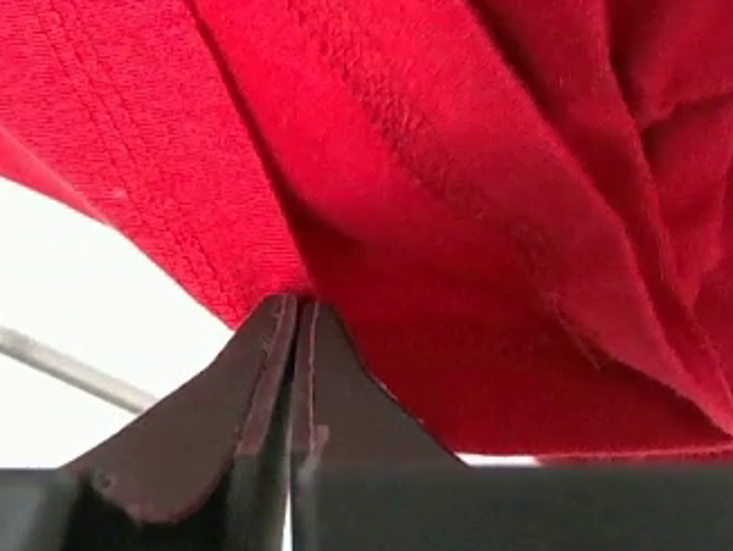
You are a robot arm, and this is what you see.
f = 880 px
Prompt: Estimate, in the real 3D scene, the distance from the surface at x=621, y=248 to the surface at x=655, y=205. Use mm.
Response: 10 millimetres.

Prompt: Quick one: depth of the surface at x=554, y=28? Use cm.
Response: 13.3 centimetres.

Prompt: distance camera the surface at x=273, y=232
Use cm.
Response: 14.9 centimetres.

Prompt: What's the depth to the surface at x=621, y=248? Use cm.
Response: 14.2 centimetres.

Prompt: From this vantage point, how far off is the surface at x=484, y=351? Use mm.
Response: 159 millimetres.

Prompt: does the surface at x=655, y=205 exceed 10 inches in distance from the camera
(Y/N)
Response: N.

